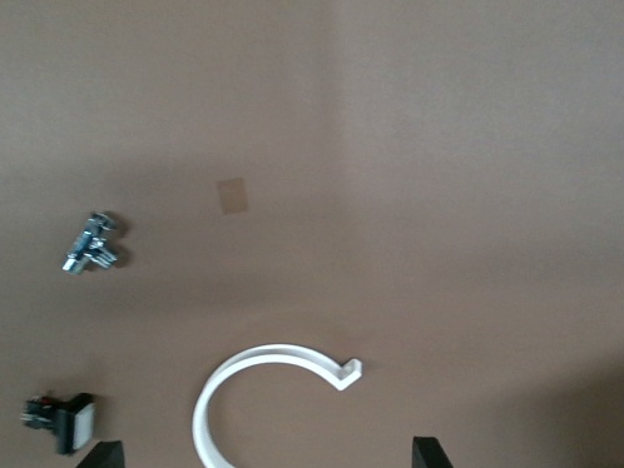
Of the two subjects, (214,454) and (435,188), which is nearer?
(435,188)

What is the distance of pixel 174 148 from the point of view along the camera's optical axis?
0.41 metres

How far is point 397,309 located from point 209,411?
8.19 inches

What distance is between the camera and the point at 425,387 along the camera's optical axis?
462 millimetres

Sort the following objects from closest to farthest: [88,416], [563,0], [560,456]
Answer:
1. [563,0]
2. [88,416]
3. [560,456]

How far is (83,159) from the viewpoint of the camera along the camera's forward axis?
41.5 cm

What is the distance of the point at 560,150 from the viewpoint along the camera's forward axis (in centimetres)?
41.9

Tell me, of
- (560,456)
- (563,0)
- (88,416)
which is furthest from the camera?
(560,456)

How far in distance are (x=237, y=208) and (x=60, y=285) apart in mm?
180

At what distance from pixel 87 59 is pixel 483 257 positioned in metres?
0.38

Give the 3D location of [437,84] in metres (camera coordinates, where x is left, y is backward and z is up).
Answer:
(-0.103, -0.407, 0.122)

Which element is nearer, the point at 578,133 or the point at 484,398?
the point at 578,133

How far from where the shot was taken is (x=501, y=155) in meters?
0.42

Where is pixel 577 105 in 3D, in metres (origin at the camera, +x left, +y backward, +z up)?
(-0.220, -0.412, 0.106)

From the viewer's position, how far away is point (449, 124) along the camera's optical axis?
413mm

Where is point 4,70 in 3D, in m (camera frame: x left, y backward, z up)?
(0.253, -0.400, 0.134)

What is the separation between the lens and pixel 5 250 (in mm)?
430

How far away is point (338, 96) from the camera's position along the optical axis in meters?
0.41

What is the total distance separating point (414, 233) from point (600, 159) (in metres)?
0.17

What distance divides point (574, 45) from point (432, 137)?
0.13 metres

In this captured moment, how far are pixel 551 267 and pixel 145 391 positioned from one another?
1.305 feet

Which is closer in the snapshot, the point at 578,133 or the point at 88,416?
the point at 578,133

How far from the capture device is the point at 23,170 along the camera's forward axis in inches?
16.38
